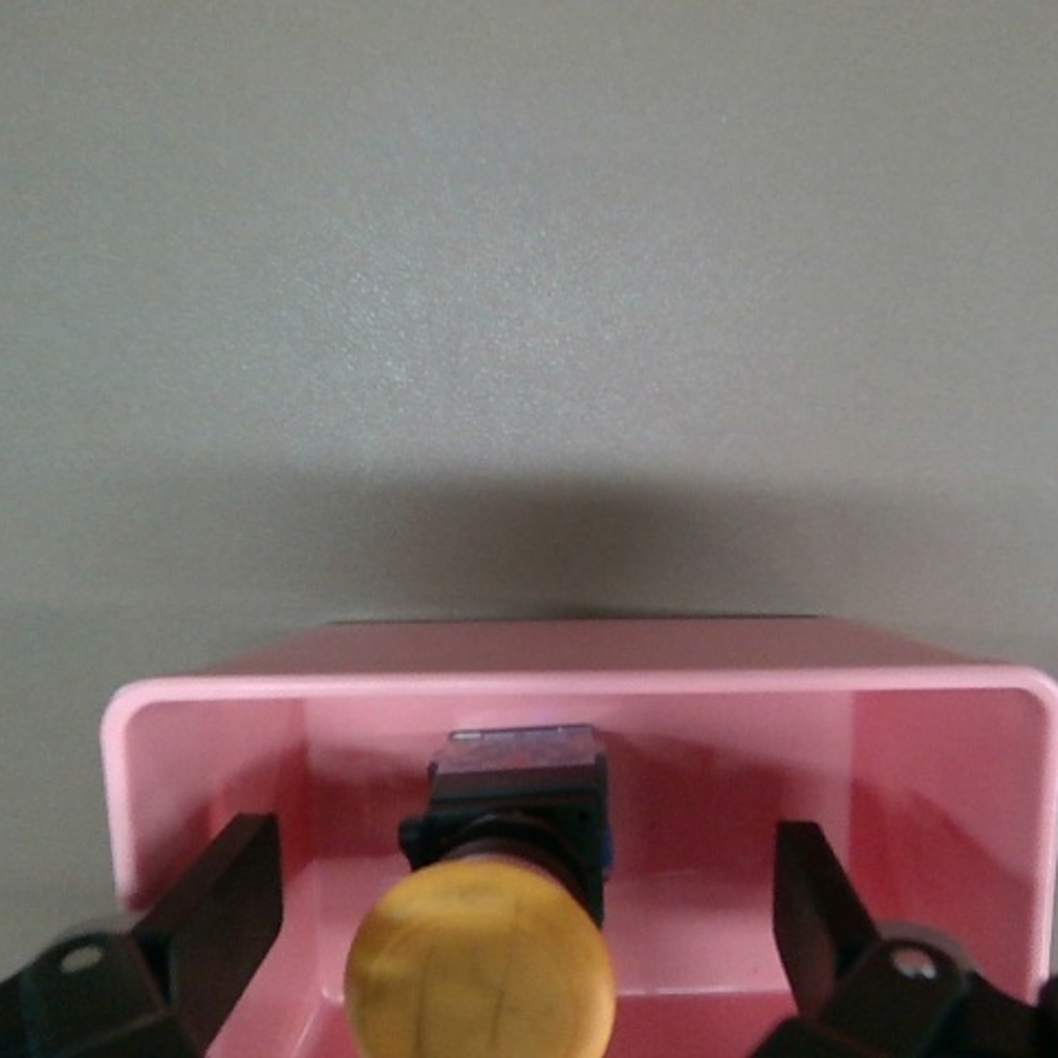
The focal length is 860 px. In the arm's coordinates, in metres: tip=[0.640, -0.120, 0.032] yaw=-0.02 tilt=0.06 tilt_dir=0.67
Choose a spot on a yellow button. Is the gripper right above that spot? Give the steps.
Yellow button: pixel (483, 959)
Going straight down, the gripper lands at: (535, 842)
Gap right in the picture ≈ -0.006 m
Gap up in the picture ≈ 0.005 m (measured parallel to the ground, though from here the point appears below the landing spot)
Picture right, in the arm's axes = (cos(yaw), sin(yaw)) = (cos(-0.02), sin(-0.02)) = (1.000, -0.020)
Picture up, in the arm's axes = (-sin(yaw), cos(yaw)) = (0.020, 1.000)
Move = gap right × picture right + gap up × picture up = -0.006 × (1.000, -0.020) + 0.005 × (0.020, 1.000) = (-0.006, 0.005) m
New position = tip + move = (0.640, -0.120) + (-0.006, 0.005) = (0.634, -0.115) m
Distance to move = √((-0.006)² + 0.005²) = 0.008 m
Lined up (within 0.02 m)? 0.008 < 0.02, so yes
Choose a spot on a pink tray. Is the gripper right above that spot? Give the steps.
Pink tray: pixel (587, 686)
Going straight down, the gripper lands at: (535, 842)
Gap right in the picture ≈ 0.008 m
Gap up in the picture ≈ 0.039 m
Picture right, in the arm's axes = (cos(yaw), sin(yaw)) = (cos(-0.02), sin(-0.02)) = (1.000, -0.020)
Picture up, in the arm's axes = (-sin(yaw), cos(yaw)) = (0.020, 1.000)
Move = gap right × picture right + gap up × picture up = 0.008 × (1.000, -0.020) + 0.039 × (0.020, 1.000) = (0.009, 0.039) m
New position = tip + move = (0.640, -0.120) + (0.009, 0.039) = (0.649, -0.081) m
Distance to move = √(0.009² + 0.039²) = 0.040 m
Lined up (within 0.02 m)? 0.040 ≥ 0.02, so no
